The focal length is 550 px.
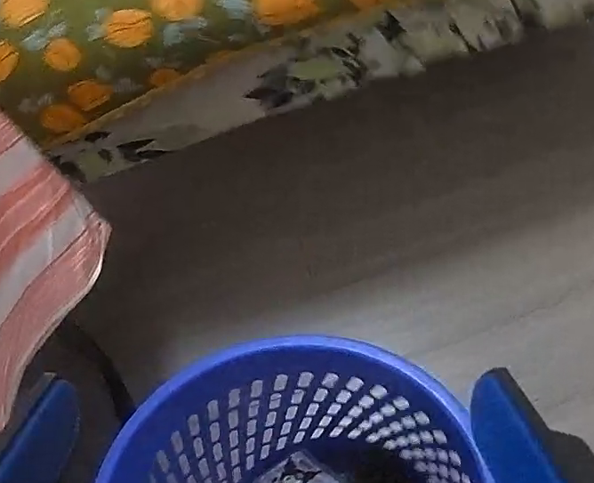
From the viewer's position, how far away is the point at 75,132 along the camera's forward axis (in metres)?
0.488

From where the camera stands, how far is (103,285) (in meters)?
0.754

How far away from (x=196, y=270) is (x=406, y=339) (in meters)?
0.298

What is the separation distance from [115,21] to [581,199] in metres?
0.595

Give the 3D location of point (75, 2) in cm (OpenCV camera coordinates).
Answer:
(-19.0, -20.8, 41.5)

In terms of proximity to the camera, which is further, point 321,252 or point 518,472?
point 321,252

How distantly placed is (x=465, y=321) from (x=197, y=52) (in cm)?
40.9

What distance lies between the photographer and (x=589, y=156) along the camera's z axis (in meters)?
0.688

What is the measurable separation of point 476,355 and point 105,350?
467 millimetres

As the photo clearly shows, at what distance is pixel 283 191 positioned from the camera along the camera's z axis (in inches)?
30.59

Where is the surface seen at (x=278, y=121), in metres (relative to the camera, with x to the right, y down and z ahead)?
(-0.028, -0.192, 0.863)

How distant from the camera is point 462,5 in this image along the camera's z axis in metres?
0.558

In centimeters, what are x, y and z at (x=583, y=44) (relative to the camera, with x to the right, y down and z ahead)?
(50.3, -34.0, 81.6)

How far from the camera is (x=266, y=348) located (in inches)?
13.69

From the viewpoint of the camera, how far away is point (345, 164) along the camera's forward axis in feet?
2.558

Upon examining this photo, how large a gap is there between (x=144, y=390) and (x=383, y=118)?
1.706 ft

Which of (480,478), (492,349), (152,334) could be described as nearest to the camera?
(480,478)

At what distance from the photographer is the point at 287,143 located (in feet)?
2.723

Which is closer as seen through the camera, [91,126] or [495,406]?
[495,406]

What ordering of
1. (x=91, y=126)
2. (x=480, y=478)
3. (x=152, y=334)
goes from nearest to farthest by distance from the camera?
(x=480, y=478) → (x=91, y=126) → (x=152, y=334)

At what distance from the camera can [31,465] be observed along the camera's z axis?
0.087 m

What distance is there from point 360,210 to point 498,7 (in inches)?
12.56

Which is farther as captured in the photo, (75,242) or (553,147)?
(553,147)
